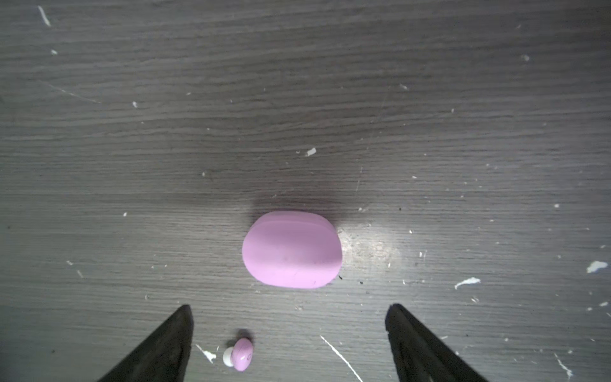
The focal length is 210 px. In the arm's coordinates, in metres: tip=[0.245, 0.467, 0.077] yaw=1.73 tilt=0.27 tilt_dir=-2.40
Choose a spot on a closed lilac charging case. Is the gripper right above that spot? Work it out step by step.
Closed lilac charging case: pixel (292, 249)
Spot straight below the gripper: (299, 272)
Error right in the image ≈ -0.004 m
Error up in the image ≈ 0.014 m
Image right, in the arm's axes = (cos(yaw), sin(yaw)) = (cos(1.73), sin(1.73)) = (-0.159, 0.987)
Image up, in the arm's axes = (-sin(yaw), cos(yaw)) = (-0.987, -0.159)
Move = error right × image right + error up × image up = -0.004 × (-0.159, 0.987) + 0.014 × (-0.987, -0.159) = (-0.013, -0.006) m
Target = tip + move = (0.245, 0.467) + (-0.013, -0.006) = (0.232, 0.461) m
Length of the move = √((-0.013)² + (-0.006)²) = 0.014 m
Lined up (within 0.02 m)? 0.014 < 0.02, so yes
